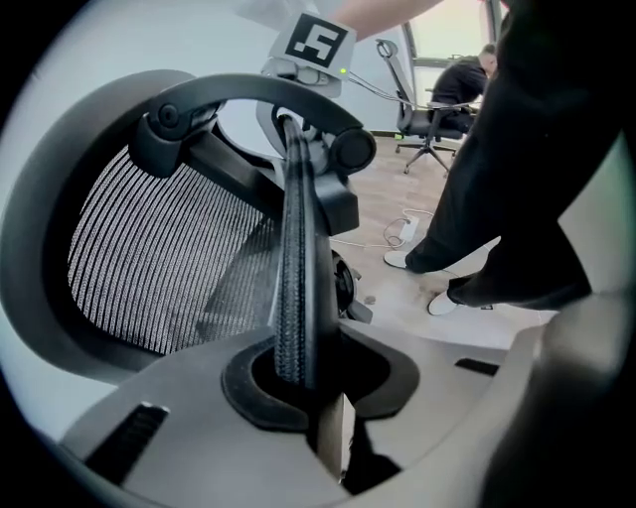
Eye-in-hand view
i need the depth for the point at x=375, y=258
A: 2190 millimeters B: 4103 millimeters C: 7686 millimeters D: 1169 millimeters
=> D
How far away does the point at x=388, y=273 sit from the point where this was shot?
A: 178 millimeters B: 1078 millimeters C: 592 millimeters D: 325 millimeters
=> B
Estimate the distance from the camera to the point at x=401, y=306.
A: 1505 millimeters B: 947 millimeters
=> B
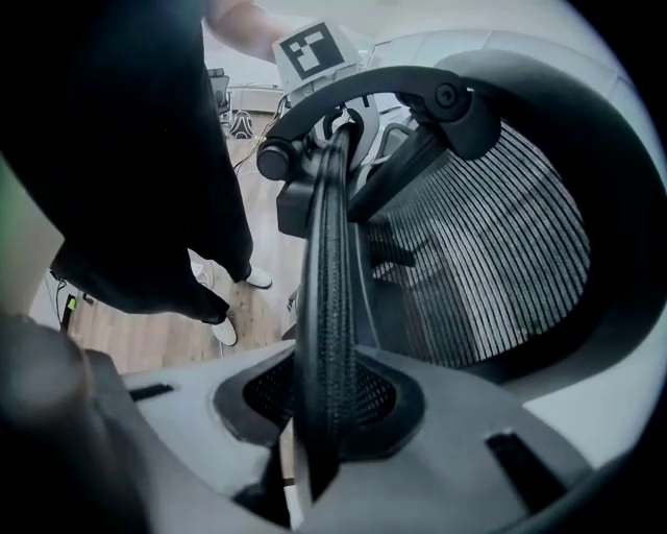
i need the depth for the point at x=272, y=242
A: 1324 millimeters B: 2532 millimeters
=> A
How far away does the point at x=220, y=284 sit from the point where this was shot?
A: 2100 millimeters B: 1032 millimeters C: 1472 millimeters
=> B
Estimate the distance from the camera to the point at x=242, y=307.
A: 1025 millimeters B: 175 millimeters C: 316 millimeters D: 569 millimeters
=> A
